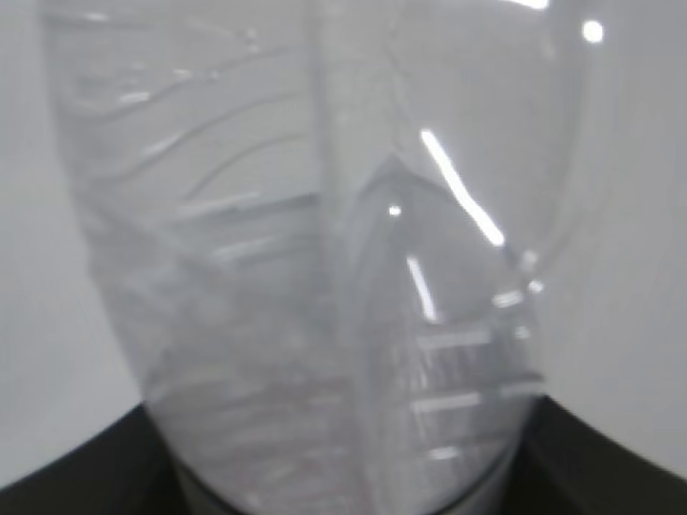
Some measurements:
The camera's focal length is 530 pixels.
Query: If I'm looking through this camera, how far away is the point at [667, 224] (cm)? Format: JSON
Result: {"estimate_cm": 29.0}
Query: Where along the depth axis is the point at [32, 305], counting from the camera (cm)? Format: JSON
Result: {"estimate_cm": 27.4}
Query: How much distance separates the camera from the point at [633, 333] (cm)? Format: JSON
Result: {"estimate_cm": 27.3}
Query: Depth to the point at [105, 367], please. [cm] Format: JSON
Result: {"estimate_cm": 27.0}
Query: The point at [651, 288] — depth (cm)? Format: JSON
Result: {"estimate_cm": 27.9}
